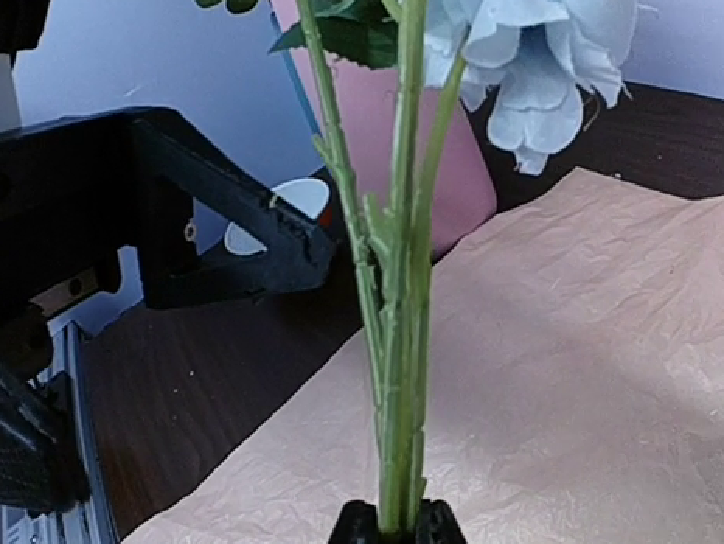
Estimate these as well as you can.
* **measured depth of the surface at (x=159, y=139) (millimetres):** 146
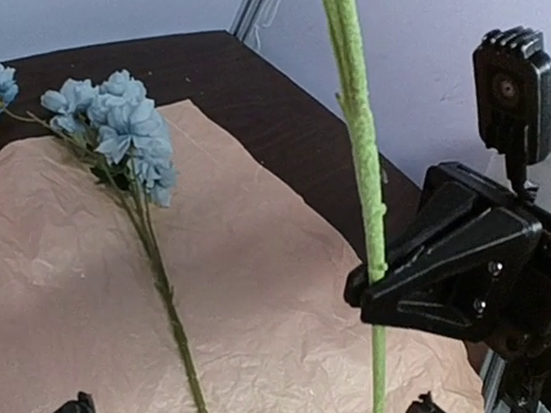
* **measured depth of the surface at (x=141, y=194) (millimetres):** 404
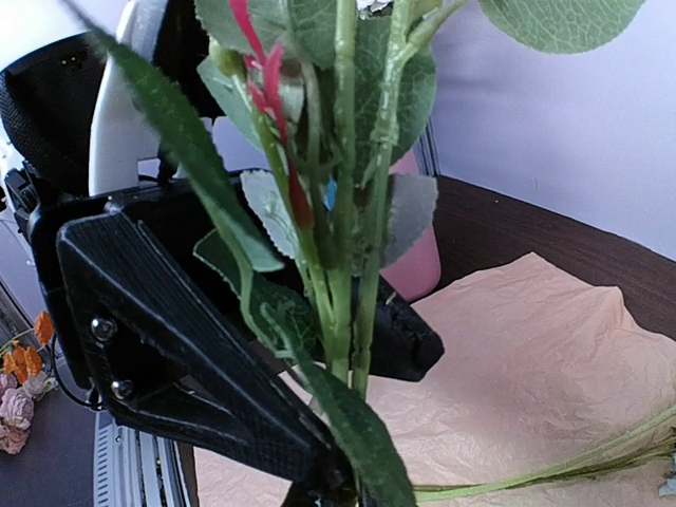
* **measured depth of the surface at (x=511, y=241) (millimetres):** 539
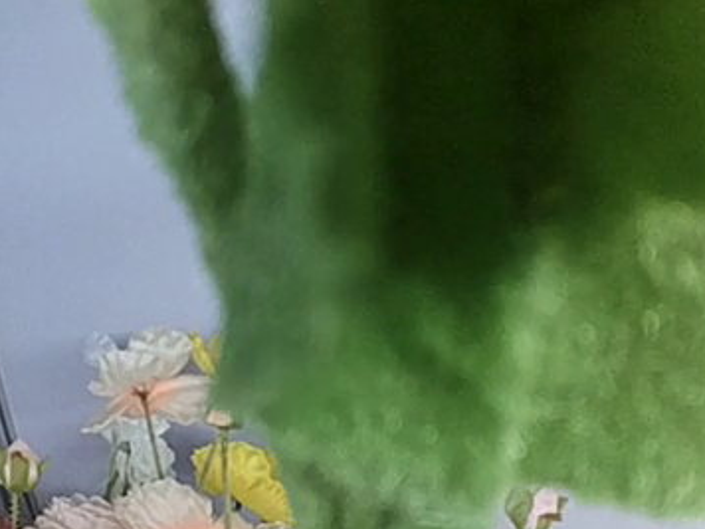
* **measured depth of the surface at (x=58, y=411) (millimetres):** 545
